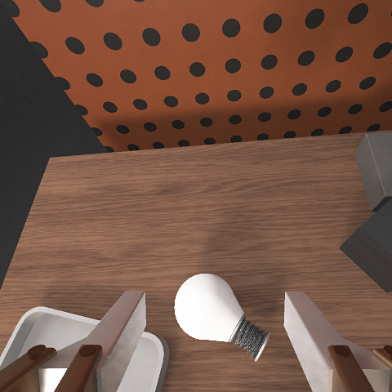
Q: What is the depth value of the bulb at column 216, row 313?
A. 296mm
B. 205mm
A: B.
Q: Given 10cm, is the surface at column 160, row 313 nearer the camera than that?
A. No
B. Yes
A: A.
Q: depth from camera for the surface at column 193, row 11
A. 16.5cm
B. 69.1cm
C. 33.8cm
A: C.
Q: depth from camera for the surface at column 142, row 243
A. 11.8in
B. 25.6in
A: A.
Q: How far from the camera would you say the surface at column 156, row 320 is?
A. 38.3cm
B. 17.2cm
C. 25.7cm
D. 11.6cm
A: C.
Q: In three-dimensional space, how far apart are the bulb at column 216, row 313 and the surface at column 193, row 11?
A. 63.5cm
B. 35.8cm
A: B.
